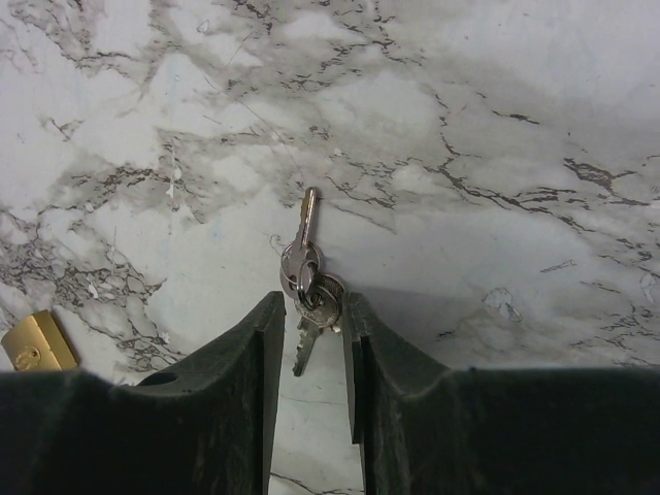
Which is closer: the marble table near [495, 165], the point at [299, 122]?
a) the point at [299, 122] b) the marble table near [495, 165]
b)

